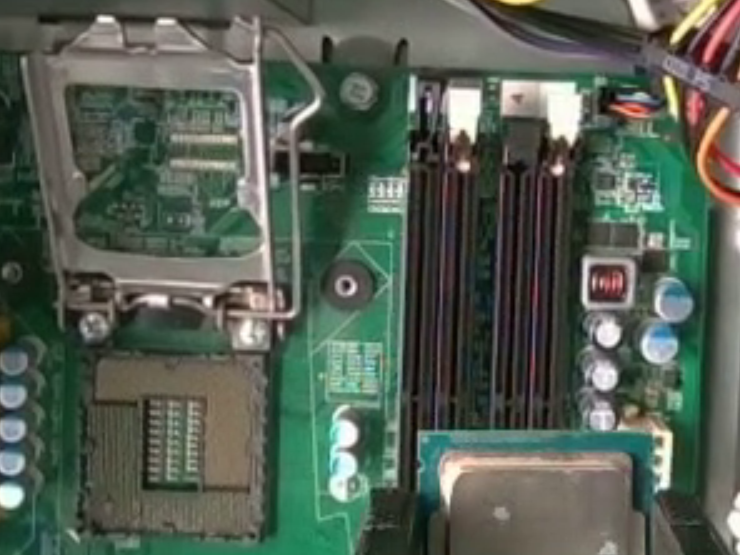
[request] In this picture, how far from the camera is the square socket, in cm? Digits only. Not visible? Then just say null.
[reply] 23.2
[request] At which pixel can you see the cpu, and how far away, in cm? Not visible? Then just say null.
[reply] x=528, y=551, 15.9 cm
